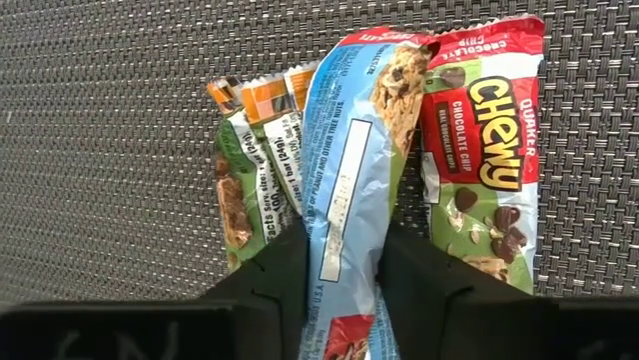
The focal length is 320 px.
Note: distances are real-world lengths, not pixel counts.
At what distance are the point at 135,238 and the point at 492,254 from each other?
6.65 inches

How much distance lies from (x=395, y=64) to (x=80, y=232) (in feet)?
0.651

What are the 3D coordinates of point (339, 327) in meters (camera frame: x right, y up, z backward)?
(0.006, -0.040, -0.086)

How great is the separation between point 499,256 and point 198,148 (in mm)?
127

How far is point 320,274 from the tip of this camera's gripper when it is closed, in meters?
0.028

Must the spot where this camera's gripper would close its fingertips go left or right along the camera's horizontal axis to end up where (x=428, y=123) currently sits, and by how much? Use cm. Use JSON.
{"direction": "right", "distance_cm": 2.4}

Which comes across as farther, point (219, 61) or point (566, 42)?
point (219, 61)

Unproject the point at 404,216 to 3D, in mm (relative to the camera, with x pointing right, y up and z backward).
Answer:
(33, -15, -122)

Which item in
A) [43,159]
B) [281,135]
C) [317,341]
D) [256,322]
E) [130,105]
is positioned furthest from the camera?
[43,159]

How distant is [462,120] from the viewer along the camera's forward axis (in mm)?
95

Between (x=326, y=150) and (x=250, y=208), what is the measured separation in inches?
1.79

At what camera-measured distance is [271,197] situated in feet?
0.373

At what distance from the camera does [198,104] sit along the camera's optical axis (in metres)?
0.144

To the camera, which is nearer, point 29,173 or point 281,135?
point 281,135

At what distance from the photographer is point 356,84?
0.272 feet

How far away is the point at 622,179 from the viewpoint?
0.100 metres

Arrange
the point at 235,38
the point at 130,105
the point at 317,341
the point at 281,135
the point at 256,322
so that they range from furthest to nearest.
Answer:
the point at 130,105 → the point at 235,38 → the point at 281,135 → the point at 317,341 → the point at 256,322

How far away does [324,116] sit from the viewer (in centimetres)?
8.6

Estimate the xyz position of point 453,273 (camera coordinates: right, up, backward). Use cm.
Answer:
(2.8, -2.0, -6.6)

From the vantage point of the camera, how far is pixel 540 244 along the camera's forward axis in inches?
4.38

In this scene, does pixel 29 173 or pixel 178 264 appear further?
pixel 29 173

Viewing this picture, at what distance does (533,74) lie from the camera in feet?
0.301

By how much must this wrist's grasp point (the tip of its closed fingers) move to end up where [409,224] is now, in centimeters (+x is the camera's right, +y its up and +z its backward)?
(2.4, 0.1, -1.3)

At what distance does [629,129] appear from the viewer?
97 mm

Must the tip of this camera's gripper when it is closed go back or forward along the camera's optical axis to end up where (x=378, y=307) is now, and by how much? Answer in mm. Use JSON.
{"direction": "back", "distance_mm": 18}

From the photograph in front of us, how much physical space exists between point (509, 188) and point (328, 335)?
0.066 m

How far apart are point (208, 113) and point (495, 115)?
11.2 centimetres
